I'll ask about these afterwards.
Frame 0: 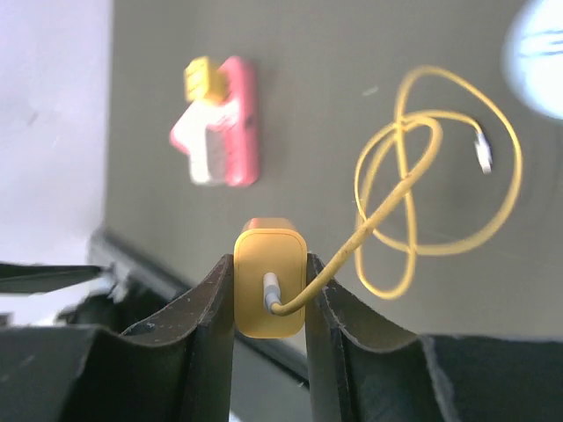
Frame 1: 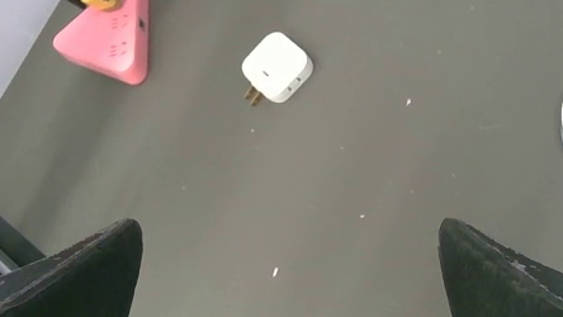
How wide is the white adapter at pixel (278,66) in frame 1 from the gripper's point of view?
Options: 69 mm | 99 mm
69 mm
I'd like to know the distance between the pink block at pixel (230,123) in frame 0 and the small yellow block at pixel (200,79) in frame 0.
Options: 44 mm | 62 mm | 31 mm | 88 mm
62 mm
